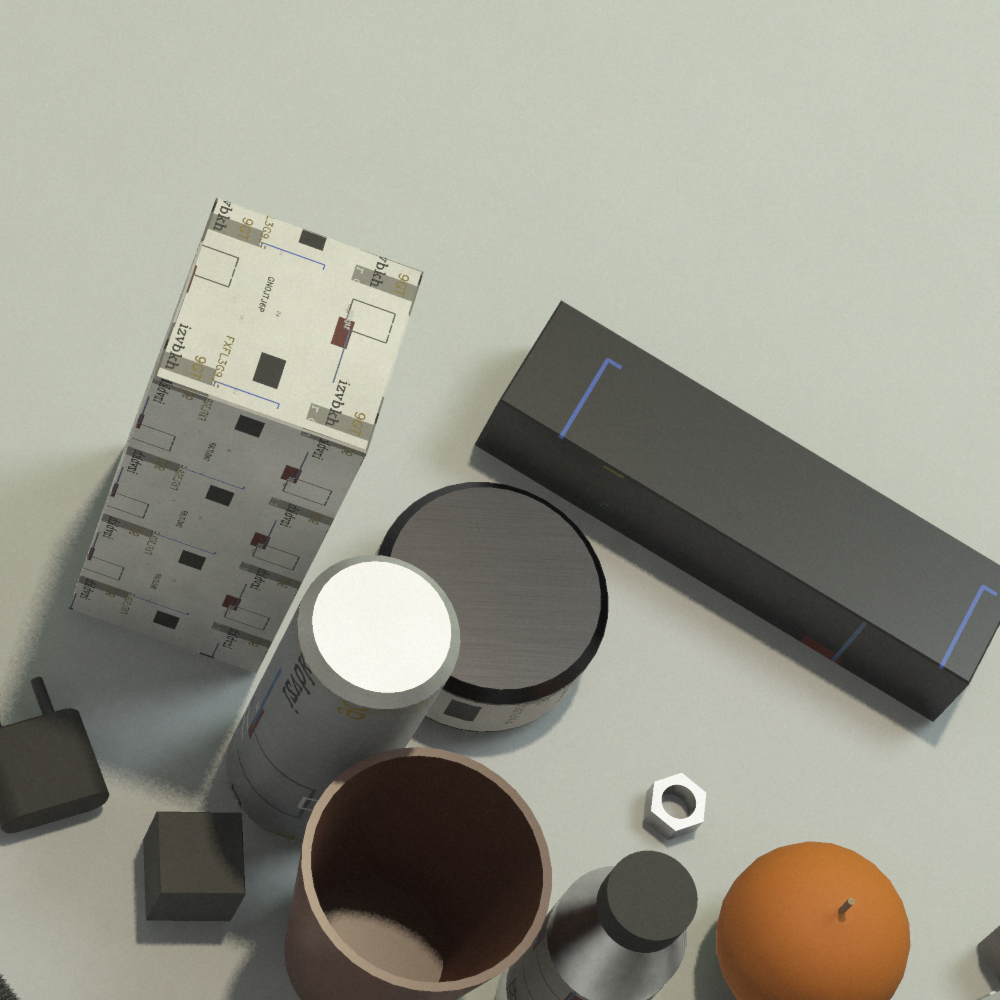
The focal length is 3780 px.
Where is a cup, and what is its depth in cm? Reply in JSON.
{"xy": [415, 881], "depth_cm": 129.5}
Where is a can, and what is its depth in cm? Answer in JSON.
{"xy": [506, 599], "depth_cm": 132.4}
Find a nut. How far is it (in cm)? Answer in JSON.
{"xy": [685, 793], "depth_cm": 134.2}
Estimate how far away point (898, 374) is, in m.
1.444
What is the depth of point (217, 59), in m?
1.428
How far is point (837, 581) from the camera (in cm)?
135.5
